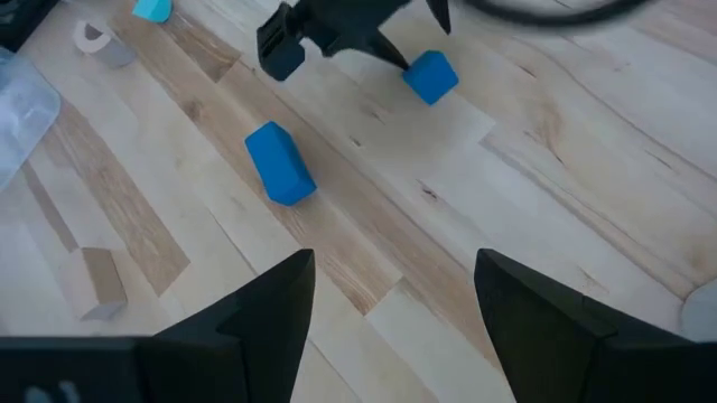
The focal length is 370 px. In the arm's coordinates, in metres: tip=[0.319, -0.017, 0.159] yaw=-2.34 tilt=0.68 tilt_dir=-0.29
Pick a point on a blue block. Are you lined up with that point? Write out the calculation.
Blue block: at (289, 185)
Where the gripper would land if lowered straight down: (458, 283)
Offset right in the picture ≈ -0.118 m
Offset up in the picture ≈ 0.075 m
Picture right, in the arm's axes = (cos(yaw), sin(yaw)) = (cos(-2.34), sin(-2.34)) = (-0.696, -0.718)
Picture up, in the arm's axes = (-sin(yaw), cos(yaw)) = (0.718, -0.696)
Move = offset right × picture right + offset up × picture up = -0.118 × (-0.696, -0.718) + 0.075 × (0.718, -0.696) = (0.136, 0.033) m
Goal = tip + move = (0.319, -0.017) + (0.136, 0.033) = (0.455, 0.016) m
Distance to move = √(0.136² + 0.033²) = 0.140 m
Lined up (within 0.02 m)? 0.140 ≥ 0.02, so no
